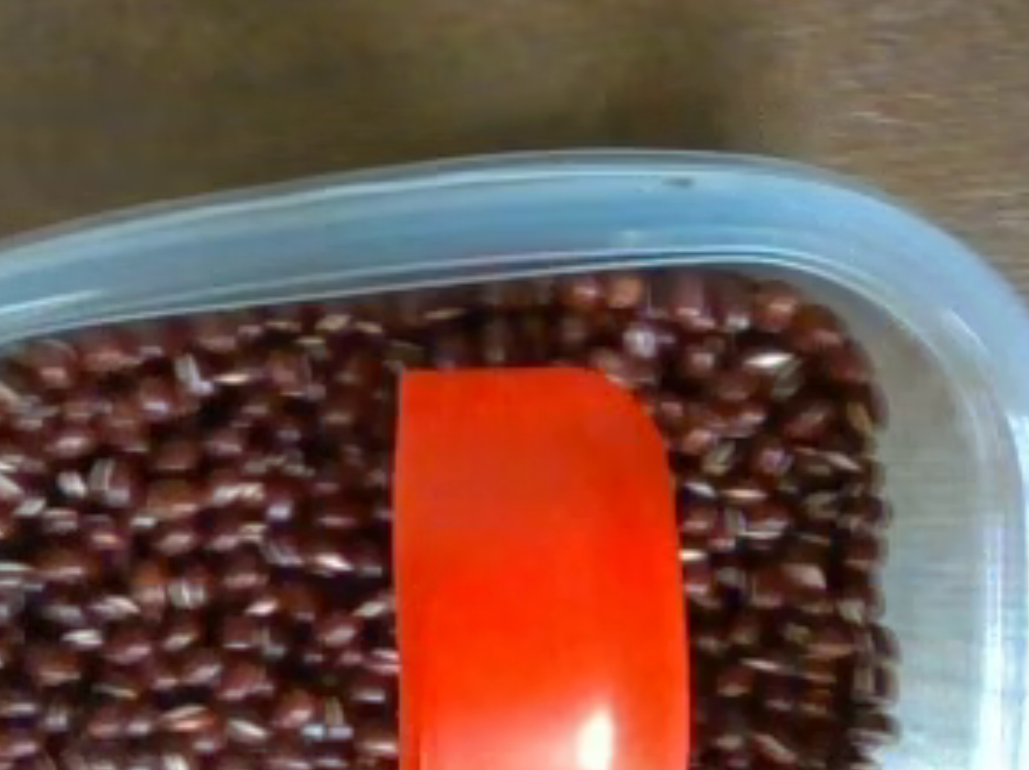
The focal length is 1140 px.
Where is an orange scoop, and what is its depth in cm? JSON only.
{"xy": [533, 526], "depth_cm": 11.0}
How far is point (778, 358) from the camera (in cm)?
16.2
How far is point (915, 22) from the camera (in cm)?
17.8
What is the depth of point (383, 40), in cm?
18.9
